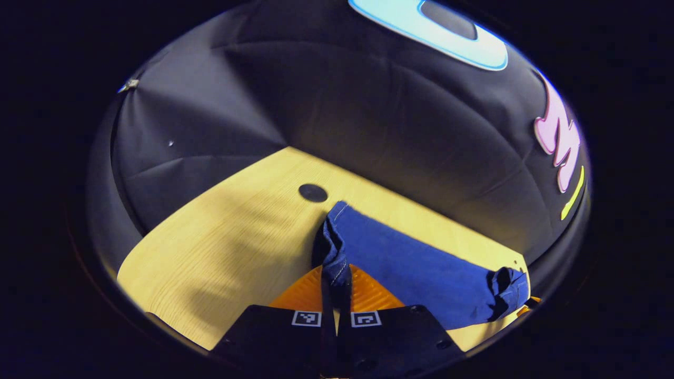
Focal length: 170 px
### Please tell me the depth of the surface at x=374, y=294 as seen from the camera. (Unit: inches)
3.4 in

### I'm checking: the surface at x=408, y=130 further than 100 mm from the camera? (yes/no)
yes

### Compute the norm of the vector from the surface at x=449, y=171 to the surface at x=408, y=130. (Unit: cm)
13.0 cm

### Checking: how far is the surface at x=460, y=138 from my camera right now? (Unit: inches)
9.0 in

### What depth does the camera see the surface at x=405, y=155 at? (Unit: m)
0.299 m

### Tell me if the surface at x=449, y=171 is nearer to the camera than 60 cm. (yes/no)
yes

